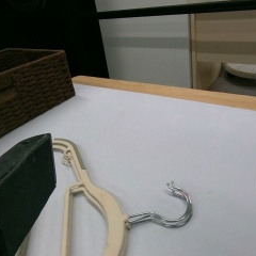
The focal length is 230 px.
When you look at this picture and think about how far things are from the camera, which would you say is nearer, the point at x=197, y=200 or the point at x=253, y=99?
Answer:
the point at x=197, y=200
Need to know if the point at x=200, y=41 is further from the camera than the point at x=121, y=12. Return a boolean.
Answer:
true
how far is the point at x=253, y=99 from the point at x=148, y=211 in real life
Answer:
361 mm
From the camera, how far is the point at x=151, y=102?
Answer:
516 mm
